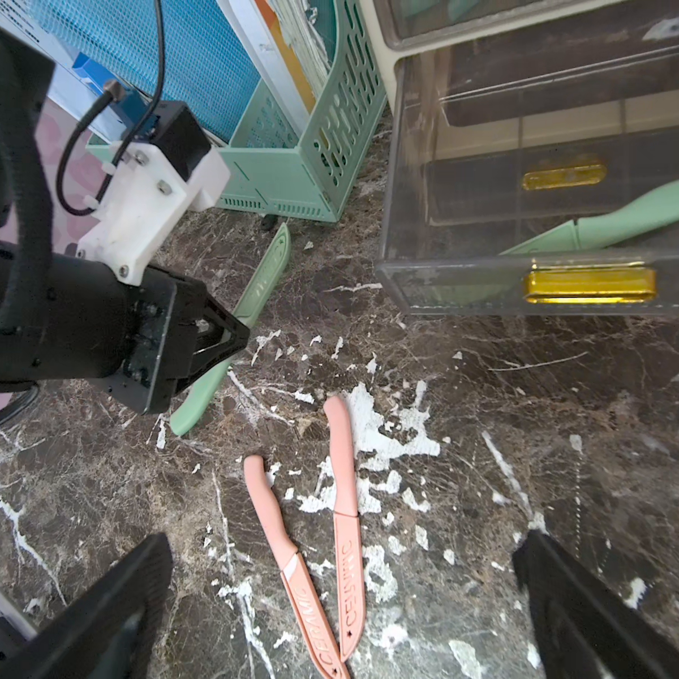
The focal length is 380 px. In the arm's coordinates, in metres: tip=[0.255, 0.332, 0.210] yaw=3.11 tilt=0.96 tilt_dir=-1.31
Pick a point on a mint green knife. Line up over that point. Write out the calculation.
Mint green knife: at (274, 262)
Spot straight below the gripper: (454, 542)
Error right in the picture ≈ -0.105 m
Error up in the picture ≈ 0.184 m
Picture right, in the arm's axes = (cos(yaw), sin(yaw)) = (cos(3.11), sin(3.11)) = (-1.000, 0.032)
Picture up, in the arm's axes = (-sin(yaw), cos(yaw)) = (-0.032, -1.000)
Move = error right × picture right + error up × picture up = -0.105 × (-1.000, 0.032) + 0.184 × (-0.032, -1.000) = (0.099, -0.187) m
Goal = tip + move = (0.255, 0.332) + (0.099, -0.187) = (0.354, 0.145) m
Distance to move = √(0.099² + (-0.187)²) = 0.212 m
Lined up before moving (within 0.02 m)? 0.212 ≥ 0.02, so no
